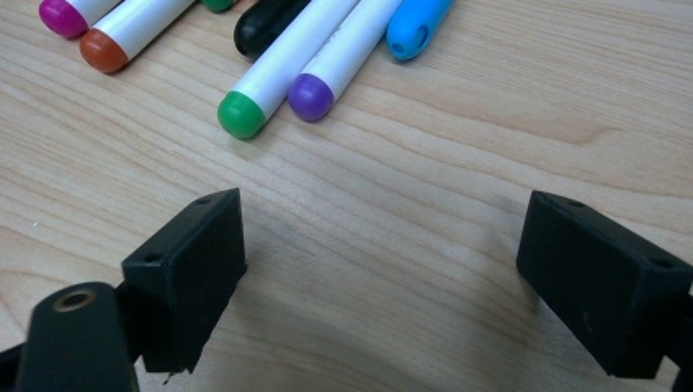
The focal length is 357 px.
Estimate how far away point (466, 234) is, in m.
0.11
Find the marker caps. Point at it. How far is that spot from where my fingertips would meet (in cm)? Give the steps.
Where the fingertips would meet: at (374, 215), depth ~ 11.2 cm
Marker caps: at (279, 72), depth ~ 12.0 cm
Ahead = object depth - fingertip depth = 12.0 - 11.2 = 0.8 cm
Right of the fingertips ~ -3.2 cm
Down from the fingertips ~ -4.8 cm
Straight-line distance = sqrt(ahead**2 + right**2 + down**2) = sqrt(0.8**2 + (-3.2)**2 + (-4.8)**2) = 5.8 cm
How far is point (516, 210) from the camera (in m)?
0.11
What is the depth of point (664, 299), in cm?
6.0
